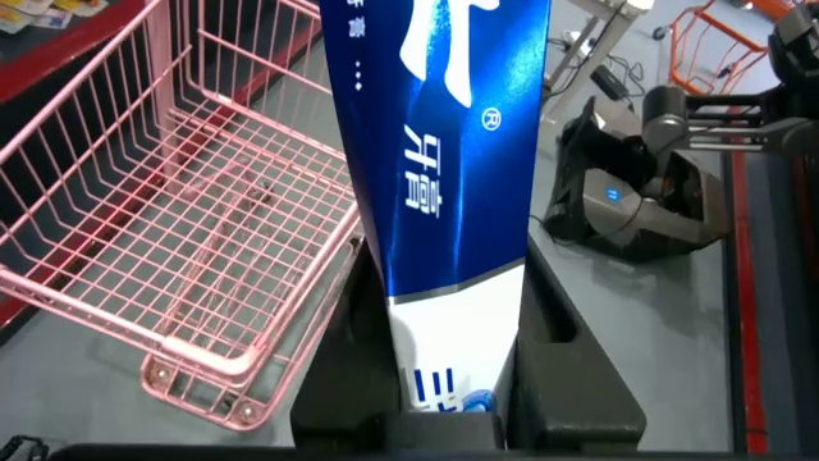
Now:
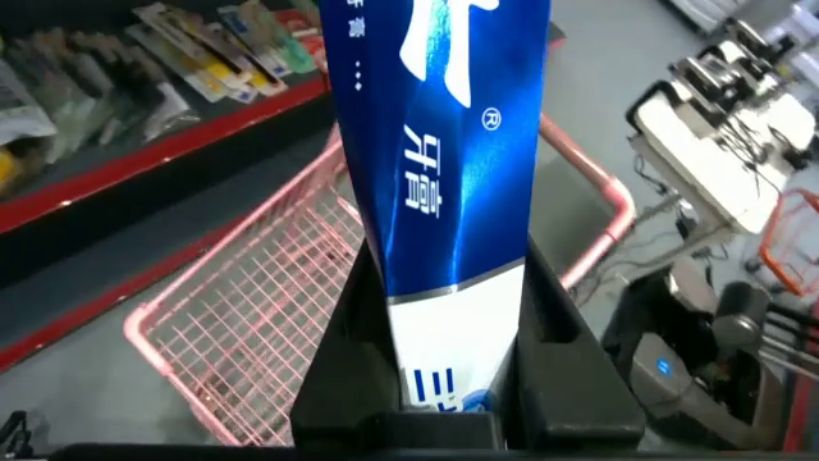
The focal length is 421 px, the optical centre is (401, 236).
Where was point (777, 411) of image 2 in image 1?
[722, 203]
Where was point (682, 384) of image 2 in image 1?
[634, 204]
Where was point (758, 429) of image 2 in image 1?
[710, 223]
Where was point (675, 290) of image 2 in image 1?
[602, 125]
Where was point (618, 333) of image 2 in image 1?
[564, 184]
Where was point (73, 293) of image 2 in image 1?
out of view
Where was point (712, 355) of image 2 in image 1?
[652, 170]
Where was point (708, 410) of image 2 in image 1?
[664, 220]
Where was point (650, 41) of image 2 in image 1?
out of view
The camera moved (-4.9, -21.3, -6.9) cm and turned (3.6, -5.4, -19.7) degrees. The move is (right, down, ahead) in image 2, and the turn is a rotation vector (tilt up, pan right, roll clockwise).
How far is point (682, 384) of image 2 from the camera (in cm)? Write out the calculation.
In image 1: (634, 204)
Lens distortion: small
With the camera's turn undone = (634, 204) rotated by (-3.6, 5.4, 19.7) degrees = (681, 321)
Disparity in y = 321 - 384 = -63 px
Pixels from centre = 321 - 236 = 85 px
Depth = (focal length * move down - pixels from centre * move ahead) / disparity = (421 * (-21.3) - 85 * (-6.9)) / (-63) = (-8967.3 - (-586.5)) / (-63) = -8380.8 / (-63) = 133.0 cm
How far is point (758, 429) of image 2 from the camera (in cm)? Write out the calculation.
In image 1: (710, 223)
Lens distortion: small
With the camera's turn undone = (710, 223) rotated by (-3.6, 5.4, 19.7) degrees = (758, 370)
Disparity in y = 370 - 429 = -59 px
Pixels from centre = 370 - 236 = 134 px
Depth = (focal length * move down - pixels from centre * move ahead) / disparity = (421 * (-21.3) - 134 * (-6.9)) / (-59) = (-8967.3 - (-924.6)) / (-59) = -8042.7 / (-59) = 136.3 cm
